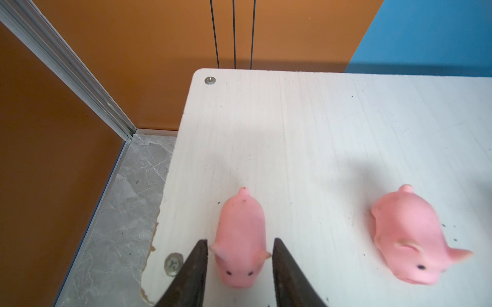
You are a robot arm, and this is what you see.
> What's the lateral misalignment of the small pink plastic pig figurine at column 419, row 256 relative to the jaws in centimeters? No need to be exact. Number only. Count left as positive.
-9
